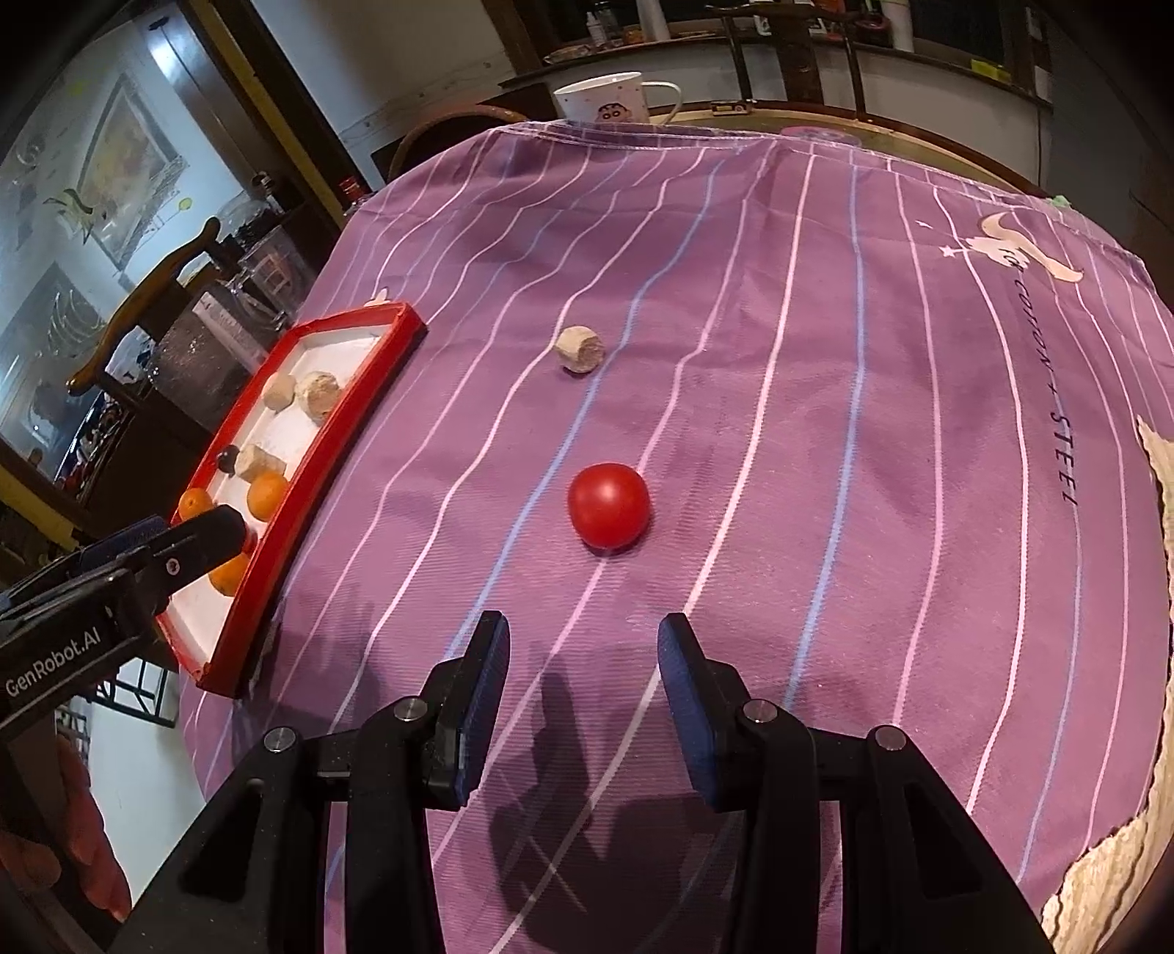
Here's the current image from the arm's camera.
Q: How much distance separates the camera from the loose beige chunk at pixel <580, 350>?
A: Maybe 21.7 cm.
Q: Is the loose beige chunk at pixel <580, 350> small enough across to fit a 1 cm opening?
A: No.
